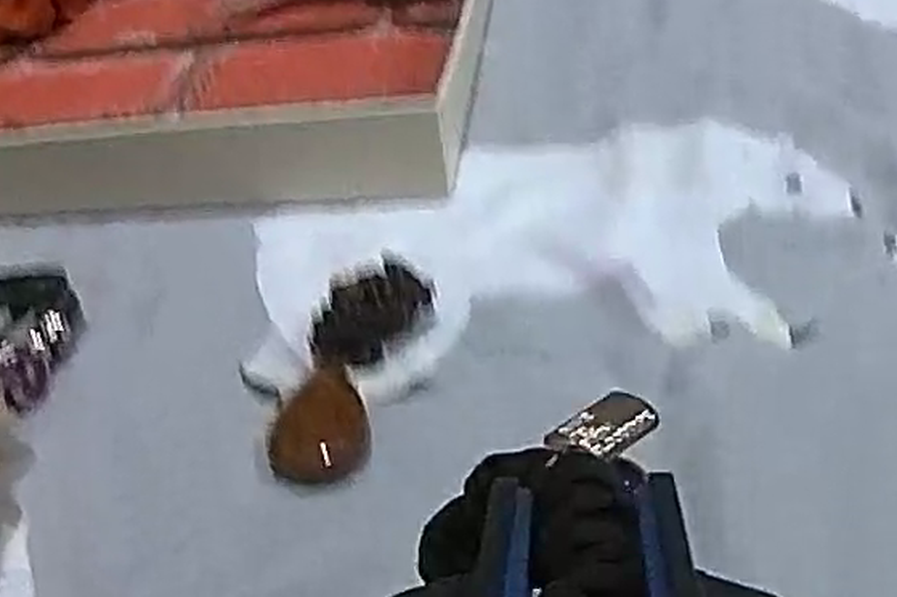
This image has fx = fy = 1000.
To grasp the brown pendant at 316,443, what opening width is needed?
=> ~27 mm
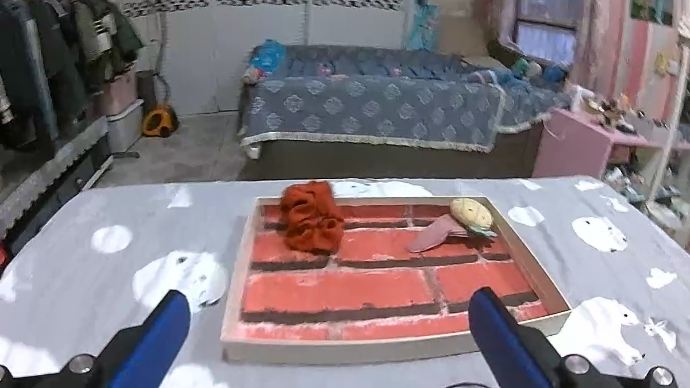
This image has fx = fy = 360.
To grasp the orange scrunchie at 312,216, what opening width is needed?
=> ~71 mm
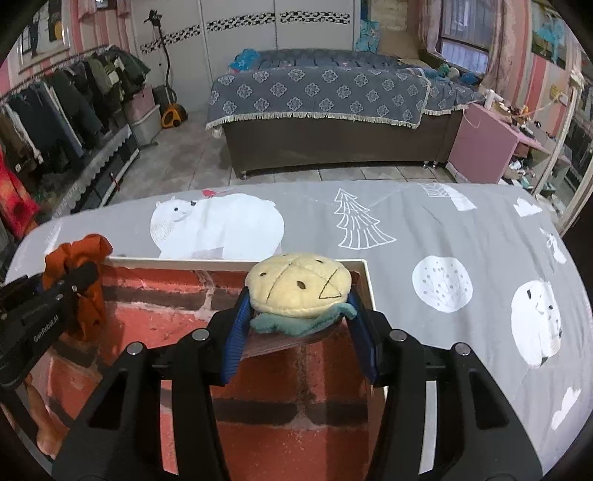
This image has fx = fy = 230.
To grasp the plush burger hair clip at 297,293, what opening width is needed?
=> ~50 mm
